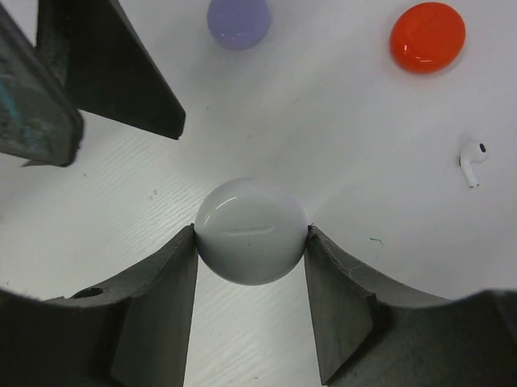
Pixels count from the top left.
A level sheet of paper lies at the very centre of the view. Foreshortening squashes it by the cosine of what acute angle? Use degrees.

About 10°.

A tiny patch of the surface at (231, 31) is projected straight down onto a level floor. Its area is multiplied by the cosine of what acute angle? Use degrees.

About 5°.

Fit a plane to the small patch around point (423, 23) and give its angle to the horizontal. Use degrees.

About 3°.

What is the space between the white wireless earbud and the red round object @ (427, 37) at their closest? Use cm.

About 5.4 cm.

